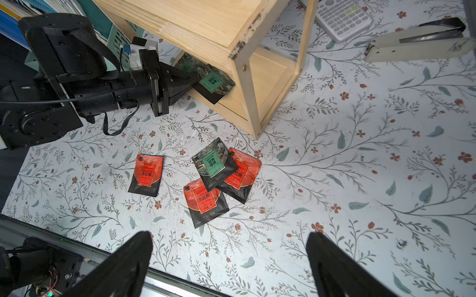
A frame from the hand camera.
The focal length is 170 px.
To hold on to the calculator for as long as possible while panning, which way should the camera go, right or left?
right
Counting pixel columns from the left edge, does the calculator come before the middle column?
no
